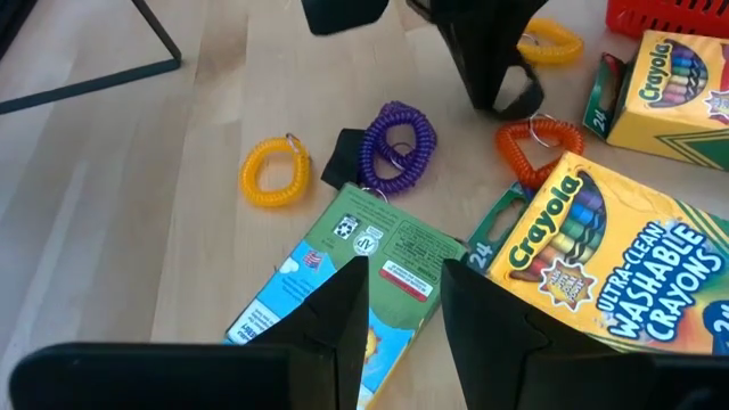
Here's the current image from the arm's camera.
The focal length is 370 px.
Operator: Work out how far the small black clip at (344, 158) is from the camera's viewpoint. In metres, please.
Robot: Maybe 0.233 m.
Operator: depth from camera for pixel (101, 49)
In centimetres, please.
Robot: Roughly 39.1 cm from the viewpoint.
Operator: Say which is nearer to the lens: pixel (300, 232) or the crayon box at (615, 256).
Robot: Looks like the crayon box at (615, 256).
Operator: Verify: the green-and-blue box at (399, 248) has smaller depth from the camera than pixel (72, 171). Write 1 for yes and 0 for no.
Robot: 1
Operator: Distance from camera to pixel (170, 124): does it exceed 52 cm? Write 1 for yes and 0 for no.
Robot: 0
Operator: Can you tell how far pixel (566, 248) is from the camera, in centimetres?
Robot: 16.5 cm or so.
